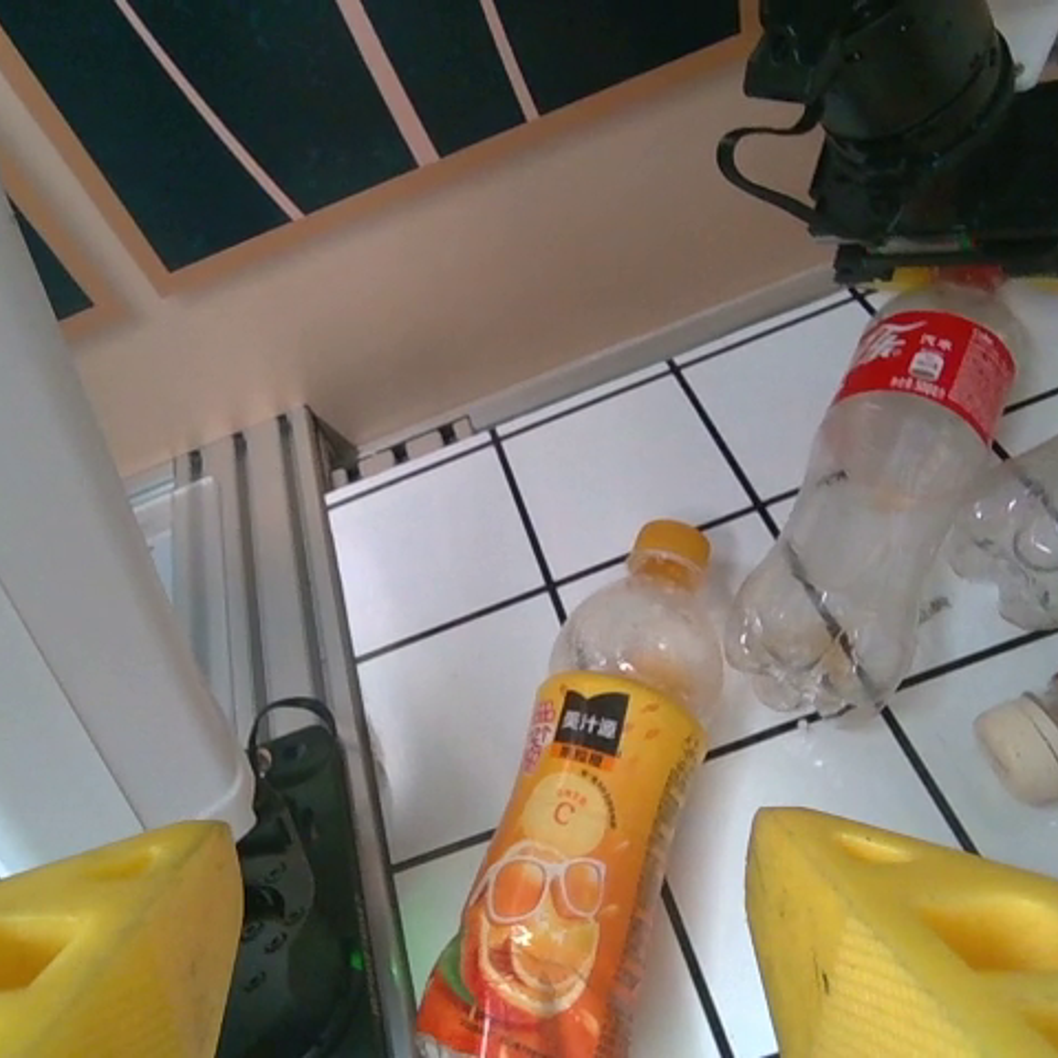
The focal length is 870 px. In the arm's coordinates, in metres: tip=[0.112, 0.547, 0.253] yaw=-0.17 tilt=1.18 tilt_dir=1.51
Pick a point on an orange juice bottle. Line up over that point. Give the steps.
Orange juice bottle: pixel (591, 884)
Where the gripper would land: below the image
Gap right in the image ~ -0.017 m
Gap up in the image ~ 0.055 m
Image right, in the arm's axes = (cos(yaw), sin(yaw)) = (cos(-0.17), sin(-0.17)) = (0.986, -0.169)
Image up, in the arm's axes = (-sin(yaw), cos(yaw)) = (0.169, 0.986)
Move = gap right * image right + gap up * image up = -0.017 * (0.986, -0.169) + 0.055 * (0.169, 0.986) = (-0.007, 0.057) m
Target = tip + move = (0.112, 0.547) + (-0.007, 0.057) = (0.105, 0.604) m
Distance to move = sqrt((-0.007)**2 + 0.057**2) = 0.057 m
Lined up before moving (within 0.02 m)? 0.057 >= 0.02, so no
